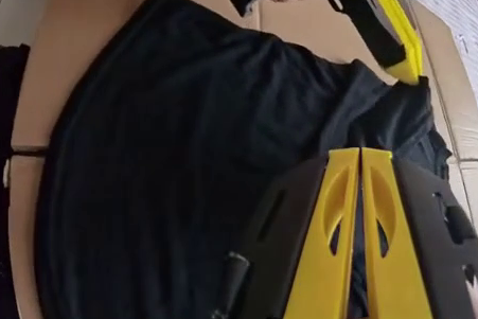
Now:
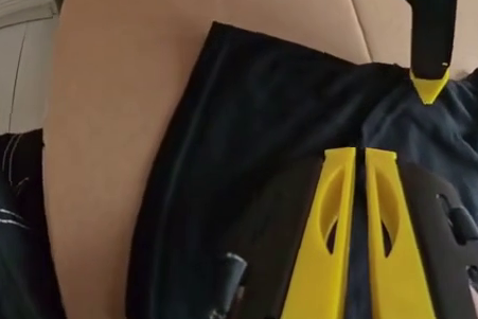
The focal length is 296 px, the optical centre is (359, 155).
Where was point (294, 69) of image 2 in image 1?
[196, 23]
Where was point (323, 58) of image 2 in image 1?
[218, 21]
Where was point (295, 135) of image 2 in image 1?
[185, 59]
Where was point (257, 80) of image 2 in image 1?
[171, 23]
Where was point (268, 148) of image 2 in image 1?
[166, 62]
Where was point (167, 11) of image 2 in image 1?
out of view
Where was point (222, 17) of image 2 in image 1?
out of view
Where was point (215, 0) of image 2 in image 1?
out of view
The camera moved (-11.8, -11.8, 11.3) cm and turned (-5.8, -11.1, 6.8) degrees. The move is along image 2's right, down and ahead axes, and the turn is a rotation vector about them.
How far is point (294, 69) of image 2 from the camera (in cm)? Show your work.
Same point in image 1: (196, 23)
Lens distortion: too large to triangulate
Estimated depth ≈ 25.9 cm
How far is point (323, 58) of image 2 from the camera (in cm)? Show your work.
Same point in image 1: (218, 21)
Lens distortion: too large to triangulate
Estimated depth ≈ 27.8 cm
